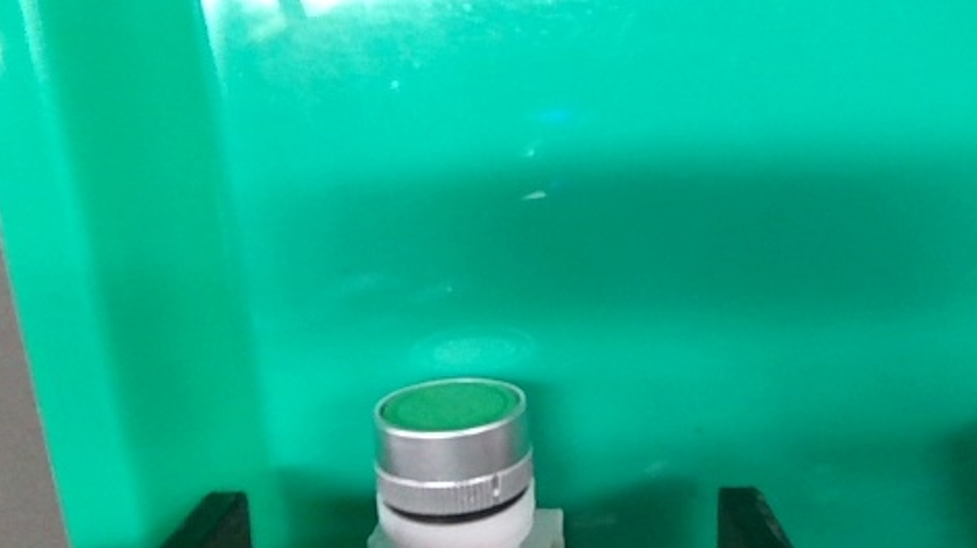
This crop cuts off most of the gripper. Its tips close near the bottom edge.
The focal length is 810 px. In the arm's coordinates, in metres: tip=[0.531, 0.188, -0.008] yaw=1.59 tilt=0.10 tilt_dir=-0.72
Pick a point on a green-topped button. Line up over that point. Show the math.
Green-topped button: pixel (456, 406)
Where the gripper would land: (487, 543)
Gap right in the picture ≈ -0.001 m
Gap up in the picture ≈ 0.038 m
Picture right, in the arm's axes = (cos(yaw), sin(yaw)) = (cos(1.59), sin(1.59)) = (-0.019, 1.000)
Picture up, in the arm's axes = (-sin(yaw), cos(yaw)) = (-1.000, -0.019)
Move = gap right · picture right + gap up · picture up = -0.001 · (-0.019, 1.000) + 0.038 · (-1.000, -0.019) = (-0.038, -0.002) m
Target = tip + move = (0.531, 0.188) + (-0.038, -0.002) = (0.493, 0.186) m
Distance to move = √((-0.038)² + (-0.002)²) = 0.038 m
Lined up before moving (within 0.02 m)? 0.038 ≥ 0.02, so no
